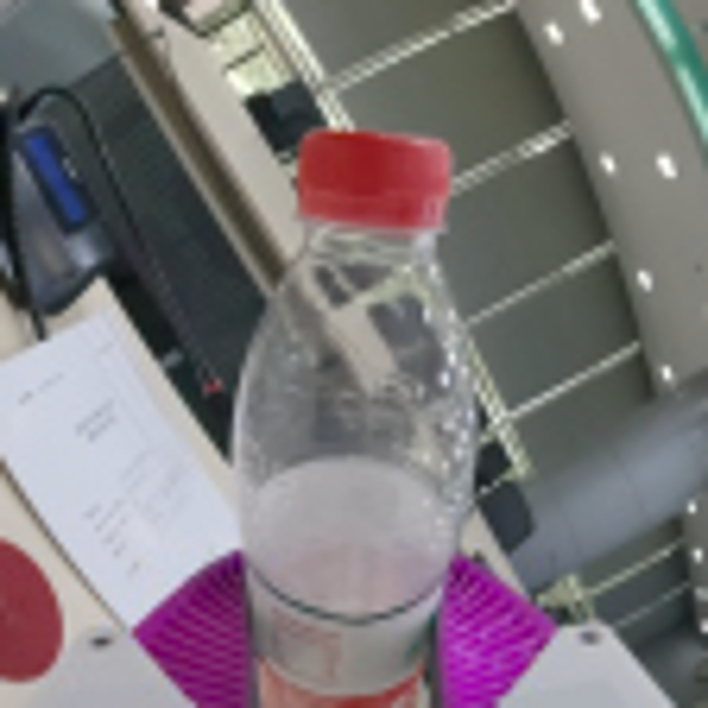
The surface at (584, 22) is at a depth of 313 cm.
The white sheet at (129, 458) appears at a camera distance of 42 cm.
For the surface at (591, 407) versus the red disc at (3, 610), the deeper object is the surface at (591, 407).
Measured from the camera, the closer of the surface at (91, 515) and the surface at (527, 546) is the surface at (91, 515).
